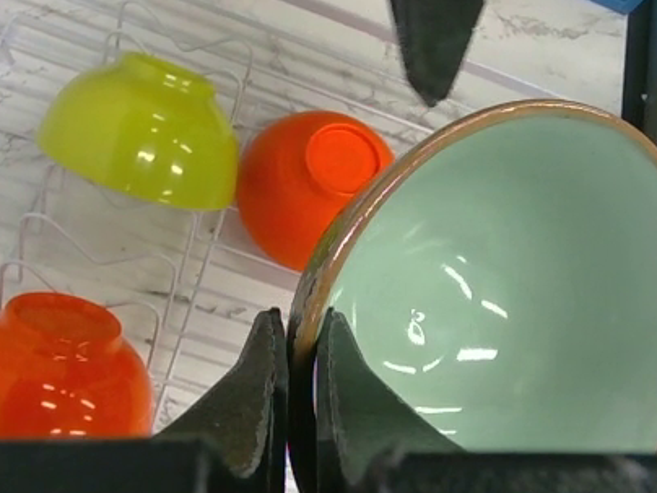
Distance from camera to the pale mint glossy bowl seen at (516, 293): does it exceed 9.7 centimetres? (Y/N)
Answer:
Y
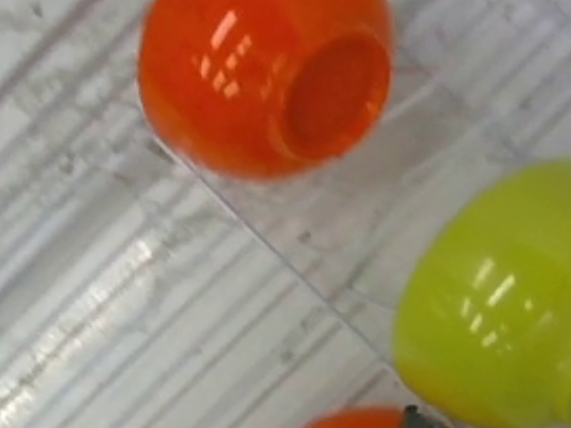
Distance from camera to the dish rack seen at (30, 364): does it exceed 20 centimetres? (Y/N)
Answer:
Y
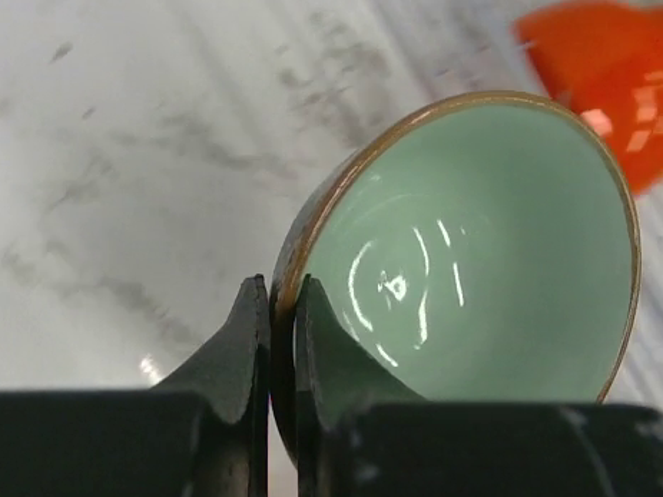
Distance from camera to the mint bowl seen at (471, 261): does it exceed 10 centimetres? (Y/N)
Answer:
Y
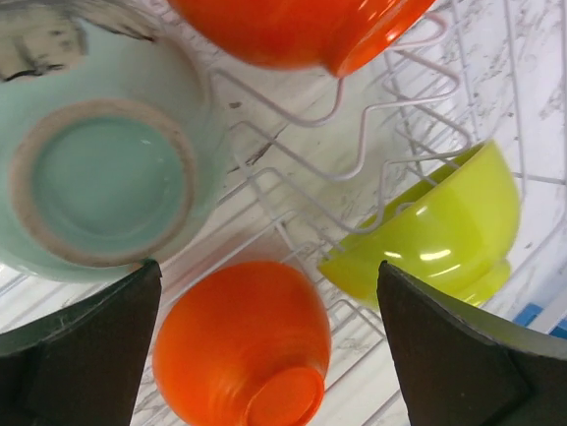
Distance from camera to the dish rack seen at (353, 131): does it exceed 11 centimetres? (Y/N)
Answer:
Y
